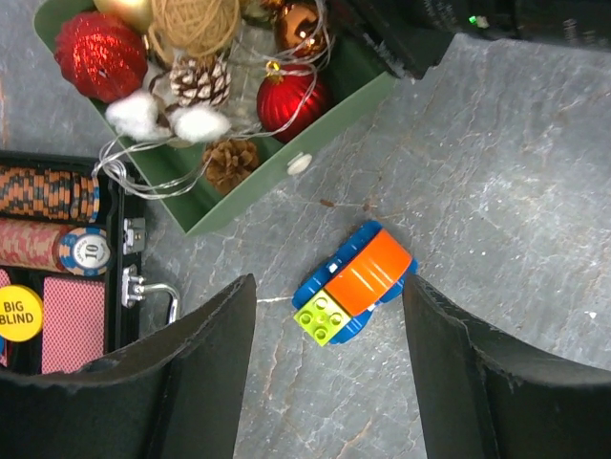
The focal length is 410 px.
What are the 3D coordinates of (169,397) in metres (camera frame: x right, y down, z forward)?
(-0.023, 0.028, 0.071)

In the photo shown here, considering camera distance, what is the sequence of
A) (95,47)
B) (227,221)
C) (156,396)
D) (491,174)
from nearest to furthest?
(156,396) → (95,47) → (491,174) → (227,221)

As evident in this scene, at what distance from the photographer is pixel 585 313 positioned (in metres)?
0.306

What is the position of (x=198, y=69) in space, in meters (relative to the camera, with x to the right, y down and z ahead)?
(-0.072, -0.108, 0.285)

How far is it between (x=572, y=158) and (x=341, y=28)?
7.74 inches

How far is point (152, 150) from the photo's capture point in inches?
12.51

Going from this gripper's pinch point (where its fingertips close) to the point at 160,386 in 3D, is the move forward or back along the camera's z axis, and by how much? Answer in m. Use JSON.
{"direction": "back", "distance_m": 0.081}

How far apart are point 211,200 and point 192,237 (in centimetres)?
4.7

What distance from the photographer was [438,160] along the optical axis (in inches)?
12.53

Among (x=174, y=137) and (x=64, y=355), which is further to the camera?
(x=64, y=355)

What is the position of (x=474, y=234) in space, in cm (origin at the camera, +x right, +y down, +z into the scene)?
(13.4, 0.4, 31.8)

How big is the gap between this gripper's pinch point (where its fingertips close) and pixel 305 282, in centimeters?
17.0

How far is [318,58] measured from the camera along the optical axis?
29.3 centimetres

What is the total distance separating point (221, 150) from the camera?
12.16 inches

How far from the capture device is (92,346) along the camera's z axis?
363 millimetres

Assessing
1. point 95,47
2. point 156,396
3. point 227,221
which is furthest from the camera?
point 227,221

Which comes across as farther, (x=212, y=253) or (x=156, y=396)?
(x=212, y=253)

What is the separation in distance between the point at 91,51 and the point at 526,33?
0.257 m

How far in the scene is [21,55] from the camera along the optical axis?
382 millimetres

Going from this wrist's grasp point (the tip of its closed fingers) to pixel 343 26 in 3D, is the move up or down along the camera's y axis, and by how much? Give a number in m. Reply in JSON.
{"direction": "up", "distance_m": 0.149}

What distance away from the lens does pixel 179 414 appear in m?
0.075

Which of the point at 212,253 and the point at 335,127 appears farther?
the point at 212,253

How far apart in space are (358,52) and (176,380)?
29.7 cm

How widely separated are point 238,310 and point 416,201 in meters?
0.236

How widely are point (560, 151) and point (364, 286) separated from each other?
18.2 centimetres

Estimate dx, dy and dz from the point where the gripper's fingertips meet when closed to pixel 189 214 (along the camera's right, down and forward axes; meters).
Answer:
(-0.094, -0.030, 0.164)

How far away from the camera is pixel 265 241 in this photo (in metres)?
0.352
